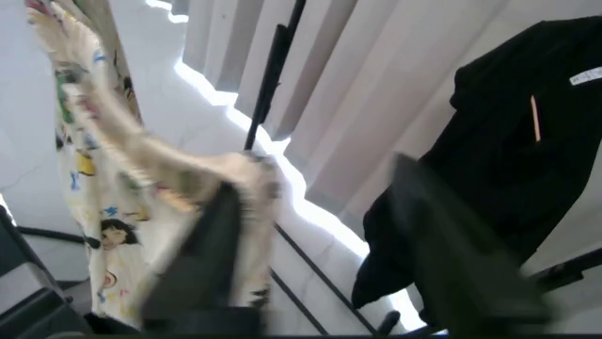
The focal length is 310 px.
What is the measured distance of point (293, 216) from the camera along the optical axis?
1.277m

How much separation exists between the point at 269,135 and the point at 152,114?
1.771 ft

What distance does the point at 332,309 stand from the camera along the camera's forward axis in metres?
1.099

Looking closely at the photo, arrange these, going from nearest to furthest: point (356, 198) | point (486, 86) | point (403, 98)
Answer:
point (486, 86), point (403, 98), point (356, 198)

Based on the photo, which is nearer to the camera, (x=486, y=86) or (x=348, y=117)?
(x=486, y=86)

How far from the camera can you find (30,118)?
112.6 cm

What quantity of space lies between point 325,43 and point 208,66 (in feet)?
2.388

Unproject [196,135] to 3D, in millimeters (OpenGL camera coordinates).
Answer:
(-466, 152, -1379)

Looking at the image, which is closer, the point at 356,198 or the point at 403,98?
the point at 403,98

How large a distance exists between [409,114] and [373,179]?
29.7cm

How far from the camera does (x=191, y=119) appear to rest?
1.425 meters

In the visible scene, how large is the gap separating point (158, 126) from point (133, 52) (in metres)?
0.531

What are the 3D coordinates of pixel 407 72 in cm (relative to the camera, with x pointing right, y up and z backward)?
(32.3, 28.4, -90.2)

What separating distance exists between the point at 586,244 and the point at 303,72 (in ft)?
3.391

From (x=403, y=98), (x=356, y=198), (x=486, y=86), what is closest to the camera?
(x=486, y=86)

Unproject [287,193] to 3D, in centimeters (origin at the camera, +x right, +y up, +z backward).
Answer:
(-5.1, -10.8, -133.5)

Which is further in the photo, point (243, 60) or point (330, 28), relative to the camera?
point (243, 60)

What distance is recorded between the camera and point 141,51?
1593 millimetres

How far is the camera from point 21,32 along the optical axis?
4.418ft

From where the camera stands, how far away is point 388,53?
91.5 centimetres

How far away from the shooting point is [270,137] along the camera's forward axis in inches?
59.05

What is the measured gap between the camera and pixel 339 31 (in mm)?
1049

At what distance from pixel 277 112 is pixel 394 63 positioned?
0.623 meters
